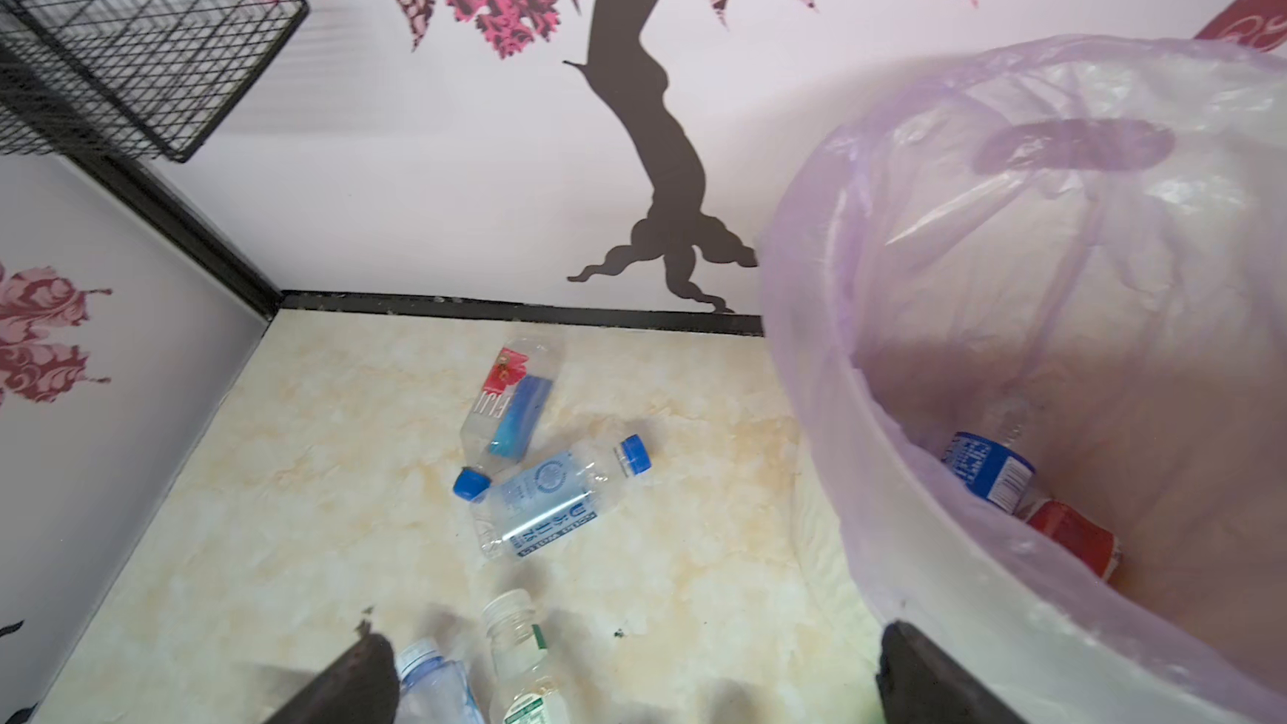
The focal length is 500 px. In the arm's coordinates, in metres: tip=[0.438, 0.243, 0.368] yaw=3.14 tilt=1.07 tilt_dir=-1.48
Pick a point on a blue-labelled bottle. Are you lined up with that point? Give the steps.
Blue-labelled bottle: pixel (992, 471)
Where the gripper would land if lowered vertically: (709, 711)
Error right in the image ≈ 0.219 m
Error up in the image ≈ 0.132 m
Image right, in the arm's axes = (cos(yaw), sin(yaw)) = (cos(3.14), sin(3.14)) = (-1.000, 0.002)
Image up, in the arm's axes = (-sin(yaw), cos(yaw)) = (-0.002, -1.000)
Move = error right × image right + error up × image up = 0.219 × (-1.000, 0.002) + 0.132 × (-0.002, -1.000) = (-0.219, -0.132) m
Goal = tip + move = (0.438, 0.243) + (-0.219, -0.132) = (0.219, 0.111) m
Distance to move = √((-0.219)² + (-0.132)²) = 0.256 m
Lined up (within 0.02 m)? 0.256 ≥ 0.02, so no
